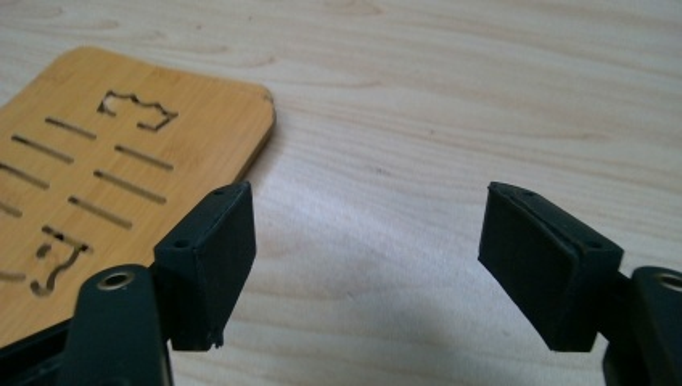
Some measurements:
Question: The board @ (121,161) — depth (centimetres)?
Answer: approximately 17 cm

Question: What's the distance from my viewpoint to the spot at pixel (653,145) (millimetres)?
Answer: approximately 162 mm

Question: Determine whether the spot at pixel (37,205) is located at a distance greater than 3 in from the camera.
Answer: yes

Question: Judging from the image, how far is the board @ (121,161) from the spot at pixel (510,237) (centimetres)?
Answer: approximately 17 cm

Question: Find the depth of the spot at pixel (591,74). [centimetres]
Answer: approximately 19 cm

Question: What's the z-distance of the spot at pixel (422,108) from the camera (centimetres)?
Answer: approximately 18 cm

